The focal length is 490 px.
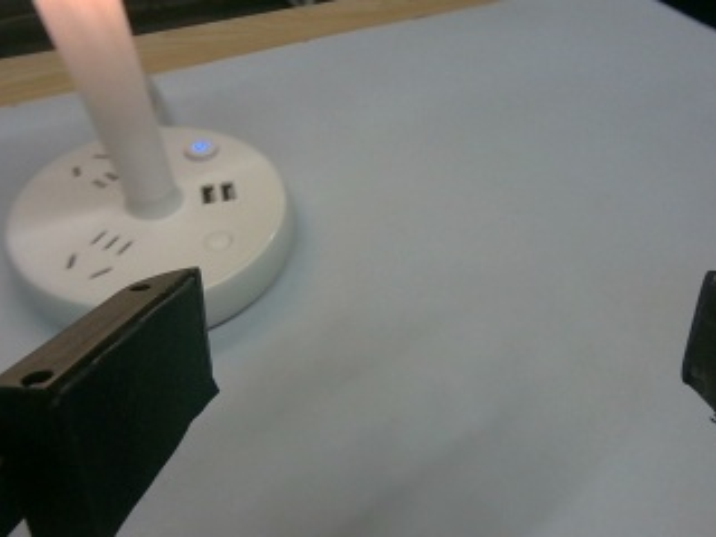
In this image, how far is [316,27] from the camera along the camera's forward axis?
17.60 inches

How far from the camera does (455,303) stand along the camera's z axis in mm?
234

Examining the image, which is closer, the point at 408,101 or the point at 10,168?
the point at 10,168

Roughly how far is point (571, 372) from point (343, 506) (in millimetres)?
116

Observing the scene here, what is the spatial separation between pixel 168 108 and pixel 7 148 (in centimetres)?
8.9

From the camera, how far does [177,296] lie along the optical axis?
3.22 inches

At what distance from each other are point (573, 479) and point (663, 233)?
16.9 cm

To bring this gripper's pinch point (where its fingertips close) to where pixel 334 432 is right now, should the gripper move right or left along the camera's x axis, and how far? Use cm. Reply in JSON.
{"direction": "left", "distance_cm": 2.9}

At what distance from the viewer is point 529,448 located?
19.1 centimetres

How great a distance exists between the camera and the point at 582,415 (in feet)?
0.657

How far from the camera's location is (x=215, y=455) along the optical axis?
0.185 m

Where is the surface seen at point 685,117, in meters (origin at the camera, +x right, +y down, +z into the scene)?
(0.258, -0.119, 0.360)

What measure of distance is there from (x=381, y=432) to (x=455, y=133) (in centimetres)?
21.3

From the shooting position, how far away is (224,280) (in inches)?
8.00

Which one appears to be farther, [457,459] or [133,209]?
[133,209]

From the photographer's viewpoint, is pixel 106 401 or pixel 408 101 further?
pixel 408 101

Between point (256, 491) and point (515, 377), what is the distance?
0.116 metres

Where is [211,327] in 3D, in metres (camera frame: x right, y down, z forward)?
(-0.063, 0.026, 0.218)

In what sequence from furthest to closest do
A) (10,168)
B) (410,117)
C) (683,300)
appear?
1. (410,117)
2. (10,168)
3. (683,300)

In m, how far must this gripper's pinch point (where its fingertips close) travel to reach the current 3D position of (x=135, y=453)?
0.068

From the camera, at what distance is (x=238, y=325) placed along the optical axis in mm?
221

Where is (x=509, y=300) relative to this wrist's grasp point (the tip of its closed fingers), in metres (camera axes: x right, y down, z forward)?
(0.056, 0.009, 0.125)

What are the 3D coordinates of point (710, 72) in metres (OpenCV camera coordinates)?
(0.320, -0.178, 0.412)

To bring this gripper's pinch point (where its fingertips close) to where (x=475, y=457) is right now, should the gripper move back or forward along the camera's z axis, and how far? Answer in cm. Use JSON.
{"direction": "forward", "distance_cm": 7.5}

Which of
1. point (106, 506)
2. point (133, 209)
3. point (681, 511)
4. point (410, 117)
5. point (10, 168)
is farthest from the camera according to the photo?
point (410, 117)

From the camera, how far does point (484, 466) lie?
0.186 m

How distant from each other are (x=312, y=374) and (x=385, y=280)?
6.1 cm
